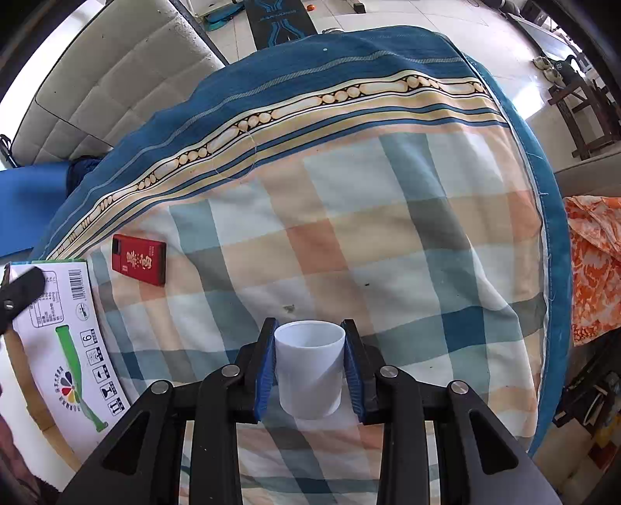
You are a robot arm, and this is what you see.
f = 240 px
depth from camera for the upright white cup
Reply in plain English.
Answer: The camera depth at the upright white cup is 3.5 inches.
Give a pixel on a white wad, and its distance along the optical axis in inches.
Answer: This photo doesn't show any white wad.
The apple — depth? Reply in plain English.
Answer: This photo doesn't show any apple.
